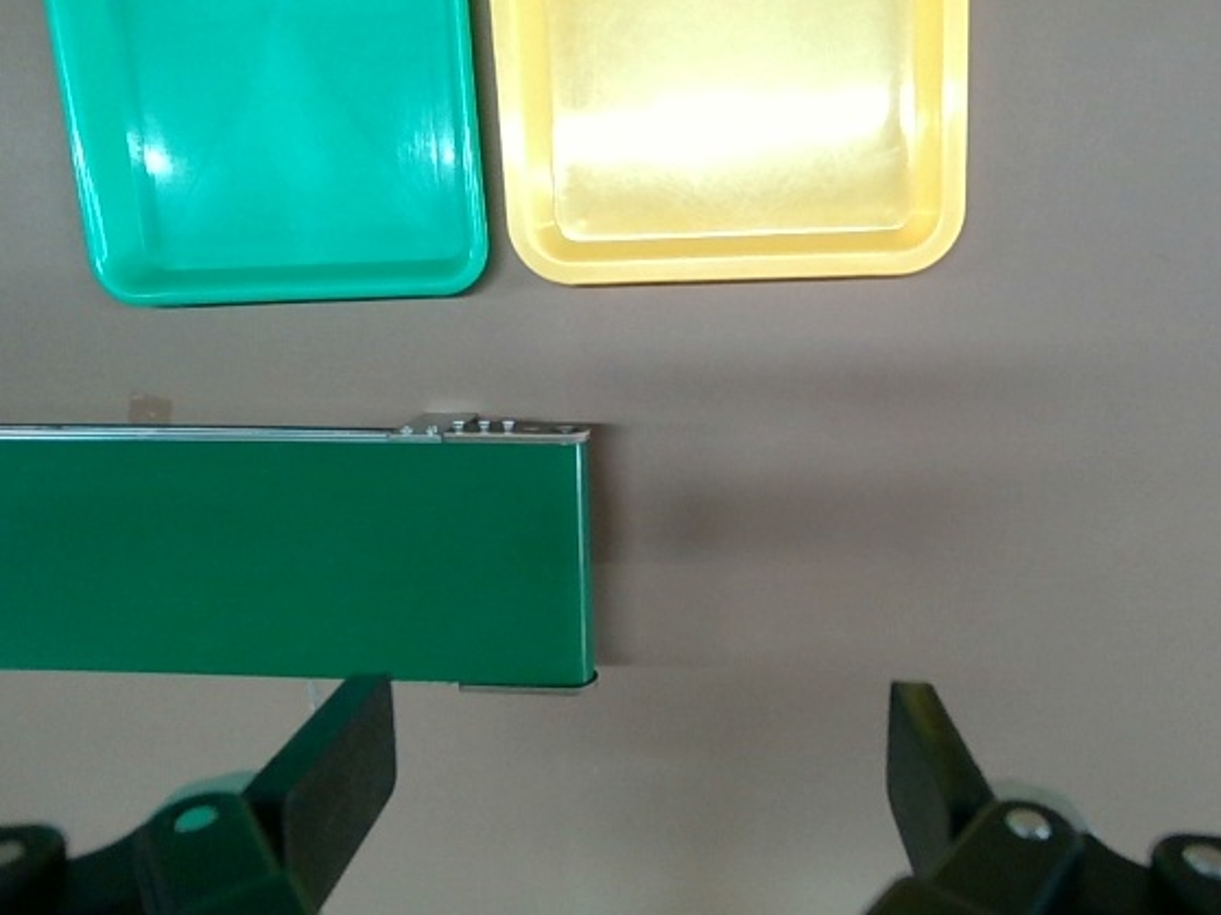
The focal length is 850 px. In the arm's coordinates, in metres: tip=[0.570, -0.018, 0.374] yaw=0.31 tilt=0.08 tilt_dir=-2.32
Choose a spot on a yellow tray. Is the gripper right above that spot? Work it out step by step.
Yellow tray: at (730, 42)
Spot straight below the gripper: (721, 398)
Offset right in the image ≈ 0.007 m
Offset up in the image ≈ 0.211 m
Image right, in the arm's axes = (cos(yaw), sin(yaw)) = (cos(0.31), sin(0.31)) = (0.952, 0.305)
Image up, in the arm's axes = (-sin(yaw), cos(yaw)) = (-0.305, 0.952)
Move = offset right × image right + offset up × image up = 0.007 × (0.952, 0.305) + 0.211 × (-0.305, 0.952) = (-0.058, 0.203) m
Target = tip + move = (0.570, -0.018) + (-0.058, 0.203) = (0.512, 0.185) m
Length of the move = √((-0.058)² + 0.203²) = 0.211 m
Lined up (within 0.02 m)? 0.211 ≥ 0.02, so no
